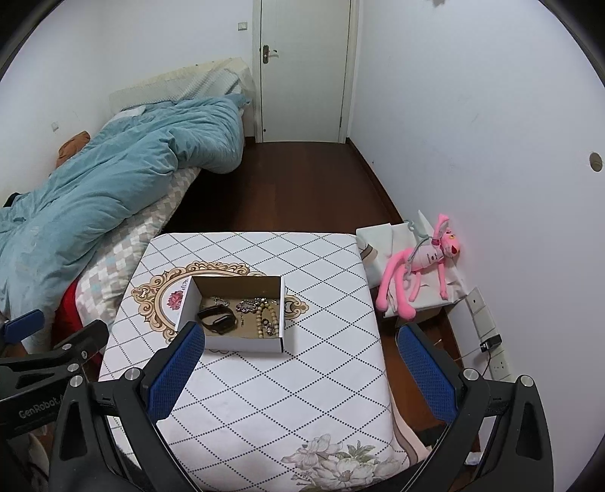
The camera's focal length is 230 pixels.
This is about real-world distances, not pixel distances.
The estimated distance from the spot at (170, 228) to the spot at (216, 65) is 1.55 meters.
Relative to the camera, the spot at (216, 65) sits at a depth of 1.46 meters.
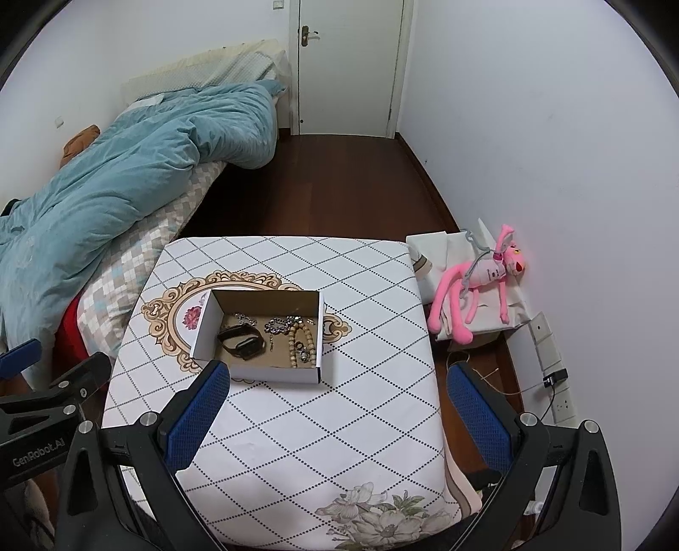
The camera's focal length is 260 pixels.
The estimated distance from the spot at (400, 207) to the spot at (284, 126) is 1.43 meters.
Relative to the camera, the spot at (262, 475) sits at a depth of 0.28 meters.
